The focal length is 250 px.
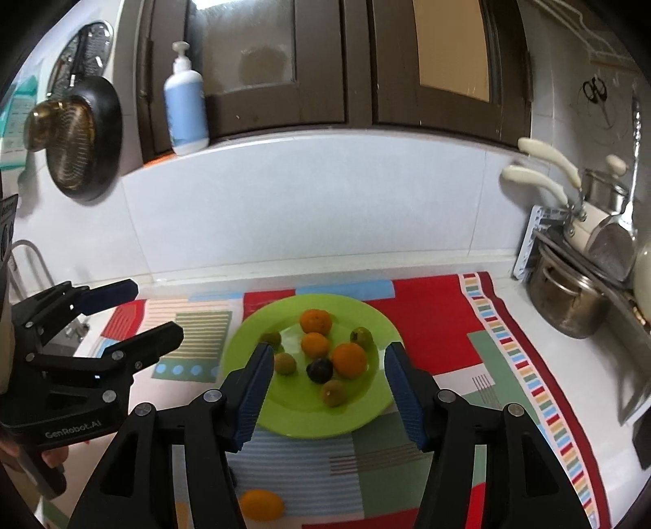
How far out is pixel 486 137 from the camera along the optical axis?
34.6 centimetres

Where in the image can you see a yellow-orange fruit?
(260, 505)

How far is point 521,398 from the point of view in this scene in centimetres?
21.6

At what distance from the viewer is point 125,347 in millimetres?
92

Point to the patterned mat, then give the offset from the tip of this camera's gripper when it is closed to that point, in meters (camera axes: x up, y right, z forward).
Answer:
[439, 321], offset (-0.024, 0.161, 0.213)

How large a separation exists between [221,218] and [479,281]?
1.457 ft

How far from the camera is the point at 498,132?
338mm

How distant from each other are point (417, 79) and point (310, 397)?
0.482 metres

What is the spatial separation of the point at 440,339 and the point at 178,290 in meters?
0.428

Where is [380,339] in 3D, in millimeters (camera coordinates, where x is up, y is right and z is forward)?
(-75, 64, 304)

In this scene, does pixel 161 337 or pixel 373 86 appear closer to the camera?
pixel 161 337

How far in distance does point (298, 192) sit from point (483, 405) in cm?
36.2

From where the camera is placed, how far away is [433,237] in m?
0.388

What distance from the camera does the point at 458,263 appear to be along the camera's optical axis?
0.401m

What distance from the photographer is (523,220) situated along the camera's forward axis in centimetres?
37.5

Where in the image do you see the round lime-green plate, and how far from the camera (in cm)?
(358, 419), 21.6 cm

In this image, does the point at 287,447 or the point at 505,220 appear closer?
the point at 287,447

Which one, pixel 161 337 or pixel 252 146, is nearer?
pixel 161 337

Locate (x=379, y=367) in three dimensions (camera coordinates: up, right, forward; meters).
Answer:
(-0.101, 0.057, 0.274)

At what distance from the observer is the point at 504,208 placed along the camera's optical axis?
0.361 m
